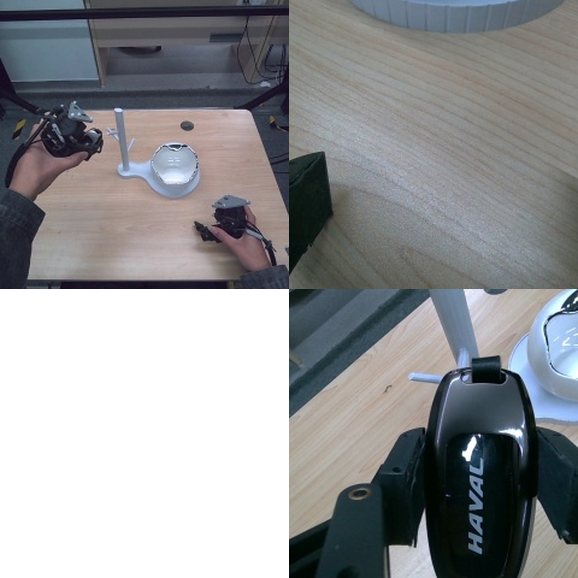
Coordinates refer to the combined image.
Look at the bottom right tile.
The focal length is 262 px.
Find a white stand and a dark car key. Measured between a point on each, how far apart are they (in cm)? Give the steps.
White stand: at (459, 320), depth ≈ 16.2 cm
Dark car key: at (481, 470), depth ≈ 9.1 cm
Gap across the image ≈ 8.3 cm
Depth gap = 16.2 − 9.1 = 7.1 cm
Total distance = √(gap across the image² + depth gap²) = √(8.3² + 7.1²) = 10.9 cm
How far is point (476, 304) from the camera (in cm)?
45.9
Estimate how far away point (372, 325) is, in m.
1.337
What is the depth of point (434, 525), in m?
0.096
